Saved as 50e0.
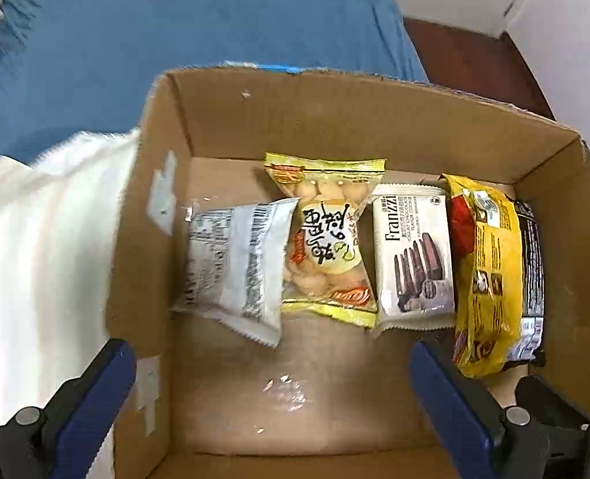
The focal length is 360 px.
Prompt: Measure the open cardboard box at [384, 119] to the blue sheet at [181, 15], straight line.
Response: 843 mm

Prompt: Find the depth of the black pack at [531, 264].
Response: 260 mm

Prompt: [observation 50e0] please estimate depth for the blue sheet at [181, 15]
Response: 788 mm

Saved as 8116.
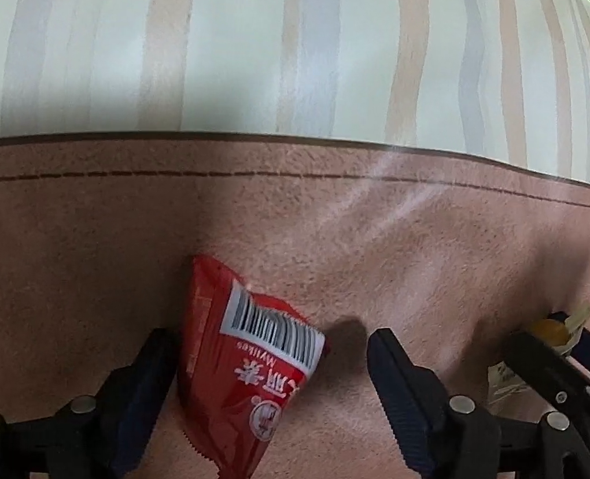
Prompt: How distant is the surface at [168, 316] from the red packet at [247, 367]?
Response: 32 mm

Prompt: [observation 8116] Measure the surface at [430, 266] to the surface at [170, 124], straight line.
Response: 98 mm

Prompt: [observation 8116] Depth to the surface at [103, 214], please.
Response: 86 mm

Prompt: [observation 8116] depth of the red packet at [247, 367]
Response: 81 mm

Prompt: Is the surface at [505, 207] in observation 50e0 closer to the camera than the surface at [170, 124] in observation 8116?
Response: no

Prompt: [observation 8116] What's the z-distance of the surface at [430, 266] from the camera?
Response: 122 mm

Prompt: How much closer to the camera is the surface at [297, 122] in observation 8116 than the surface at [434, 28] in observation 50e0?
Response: 1505 mm

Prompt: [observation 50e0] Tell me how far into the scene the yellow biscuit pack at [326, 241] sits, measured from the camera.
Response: 236 mm

